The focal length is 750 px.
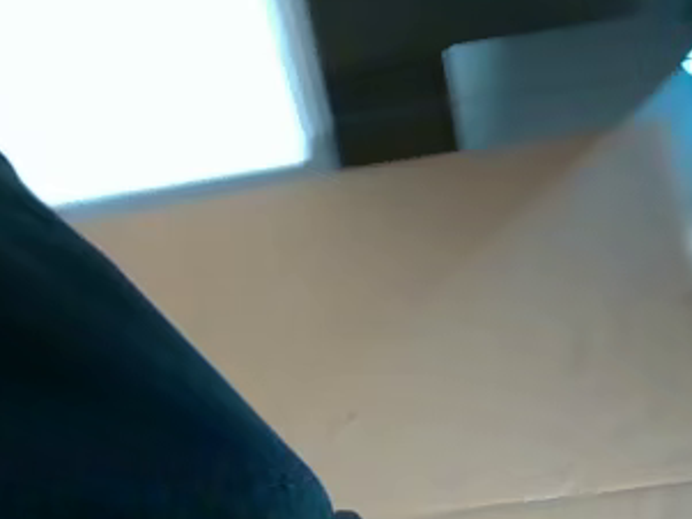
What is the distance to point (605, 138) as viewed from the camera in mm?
903

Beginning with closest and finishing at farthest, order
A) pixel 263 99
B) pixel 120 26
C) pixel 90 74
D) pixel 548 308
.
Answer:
pixel 120 26 → pixel 90 74 → pixel 263 99 → pixel 548 308

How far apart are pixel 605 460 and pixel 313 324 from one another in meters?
0.359

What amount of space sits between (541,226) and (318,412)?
0.337m

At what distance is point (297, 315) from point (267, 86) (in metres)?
0.279

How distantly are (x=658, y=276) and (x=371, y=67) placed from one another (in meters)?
0.400

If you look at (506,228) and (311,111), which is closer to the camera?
(311,111)

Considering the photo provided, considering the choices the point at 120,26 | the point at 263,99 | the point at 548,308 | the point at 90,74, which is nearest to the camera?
the point at 120,26

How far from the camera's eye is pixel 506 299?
2.889 ft

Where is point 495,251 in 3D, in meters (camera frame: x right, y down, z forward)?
(0.170, -0.009, 0.889)

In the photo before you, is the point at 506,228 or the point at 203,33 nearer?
the point at 203,33

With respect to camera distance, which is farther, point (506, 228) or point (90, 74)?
point (506, 228)

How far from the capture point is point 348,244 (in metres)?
0.898

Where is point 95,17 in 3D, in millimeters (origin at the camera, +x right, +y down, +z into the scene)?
(-195, -188, 568)

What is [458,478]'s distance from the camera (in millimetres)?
854

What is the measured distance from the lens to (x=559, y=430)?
2.811ft

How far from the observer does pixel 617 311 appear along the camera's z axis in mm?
873

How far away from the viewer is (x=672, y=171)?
0.893 m

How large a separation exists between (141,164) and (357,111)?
0.258 m

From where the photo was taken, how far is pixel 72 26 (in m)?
0.571

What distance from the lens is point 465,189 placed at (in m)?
0.902

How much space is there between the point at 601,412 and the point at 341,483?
0.302m

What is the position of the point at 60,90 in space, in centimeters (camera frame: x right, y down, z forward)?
(-25.5, -15.1, 65.0)
